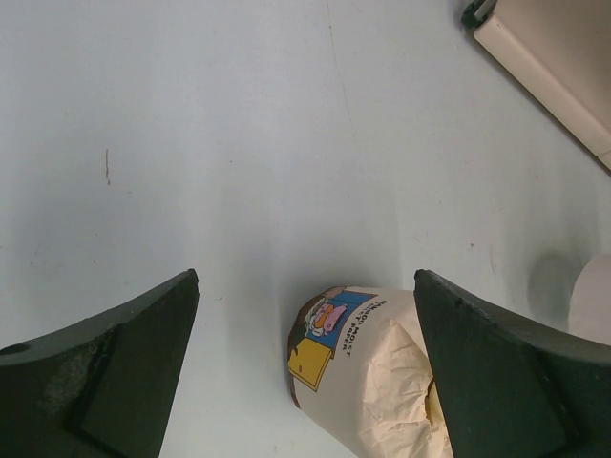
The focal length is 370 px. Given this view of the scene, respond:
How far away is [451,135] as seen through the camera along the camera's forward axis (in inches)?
15.17

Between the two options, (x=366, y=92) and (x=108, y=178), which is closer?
(x=108, y=178)

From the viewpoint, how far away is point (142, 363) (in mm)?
101

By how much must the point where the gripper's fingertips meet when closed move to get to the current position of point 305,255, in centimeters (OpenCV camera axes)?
(0.0, 0.1, 16.0)

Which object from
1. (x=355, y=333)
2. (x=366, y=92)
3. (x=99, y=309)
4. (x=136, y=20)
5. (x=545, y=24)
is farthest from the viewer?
(x=545, y=24)

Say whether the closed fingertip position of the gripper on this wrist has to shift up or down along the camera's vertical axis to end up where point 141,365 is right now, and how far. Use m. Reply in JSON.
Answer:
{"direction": "down", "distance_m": 0.018}

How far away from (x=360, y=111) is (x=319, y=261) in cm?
14.6

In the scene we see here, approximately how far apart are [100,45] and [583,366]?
0.32m

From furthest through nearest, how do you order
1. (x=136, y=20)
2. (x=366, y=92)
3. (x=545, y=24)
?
(x=545, y=24)
(x=366, y=92)
(x=136, y=20)

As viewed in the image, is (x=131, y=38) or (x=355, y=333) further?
(x=131, y=38)

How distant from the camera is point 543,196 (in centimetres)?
43.2

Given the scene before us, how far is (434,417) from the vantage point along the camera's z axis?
0.654 ft

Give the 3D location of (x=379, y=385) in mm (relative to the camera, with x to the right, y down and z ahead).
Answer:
(38, 82, 197)

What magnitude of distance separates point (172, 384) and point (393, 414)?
0.12 meters

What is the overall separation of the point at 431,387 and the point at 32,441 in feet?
0.61

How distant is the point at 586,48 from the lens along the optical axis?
438 mm

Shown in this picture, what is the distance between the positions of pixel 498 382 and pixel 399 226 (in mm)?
270

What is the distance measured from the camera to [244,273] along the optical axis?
0.946 feet

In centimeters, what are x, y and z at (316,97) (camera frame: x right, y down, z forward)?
(0.7, -11.9, 32.8)

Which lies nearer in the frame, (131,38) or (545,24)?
(131,38)

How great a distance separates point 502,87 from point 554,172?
4.74 inches

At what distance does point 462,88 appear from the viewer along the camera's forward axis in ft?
1.31

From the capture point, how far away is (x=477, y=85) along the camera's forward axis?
1.340 feet

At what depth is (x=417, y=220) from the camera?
35.7cm

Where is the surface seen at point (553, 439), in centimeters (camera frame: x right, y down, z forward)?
(4.6, 3.9, 6.9)

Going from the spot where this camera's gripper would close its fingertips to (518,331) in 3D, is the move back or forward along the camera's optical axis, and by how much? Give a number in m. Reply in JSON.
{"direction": "back", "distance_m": 0.065}

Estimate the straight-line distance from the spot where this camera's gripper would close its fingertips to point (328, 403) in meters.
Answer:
0.11
